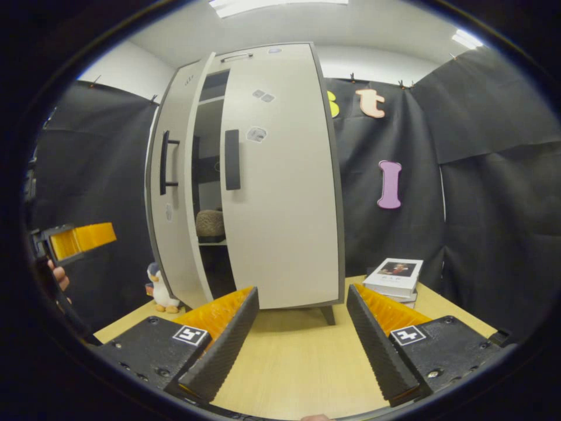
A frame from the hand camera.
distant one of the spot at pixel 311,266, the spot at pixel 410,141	the spot at pixel 410,141
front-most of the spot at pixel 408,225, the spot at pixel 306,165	the spot at pixel 306,165
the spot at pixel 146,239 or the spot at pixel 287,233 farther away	the spot at pixel 146,239
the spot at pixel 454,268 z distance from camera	68.5 centimetres
